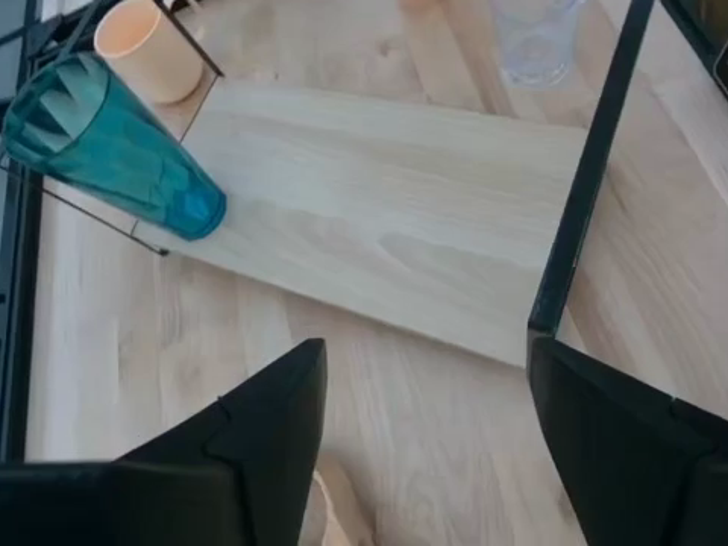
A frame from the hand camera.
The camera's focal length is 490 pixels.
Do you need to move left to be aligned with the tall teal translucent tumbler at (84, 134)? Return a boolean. true
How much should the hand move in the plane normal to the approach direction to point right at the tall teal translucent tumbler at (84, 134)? left 0.203 metres / up 0.036 metres
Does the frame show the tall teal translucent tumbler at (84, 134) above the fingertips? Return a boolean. true
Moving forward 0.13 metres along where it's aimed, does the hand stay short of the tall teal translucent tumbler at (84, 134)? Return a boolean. true
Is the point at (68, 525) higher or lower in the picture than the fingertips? lower
